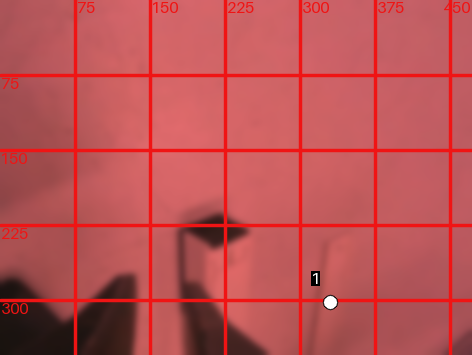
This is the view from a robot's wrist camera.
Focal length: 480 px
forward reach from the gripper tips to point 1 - 10.6 centimetres
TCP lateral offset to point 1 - 11.9 centimetres to the right
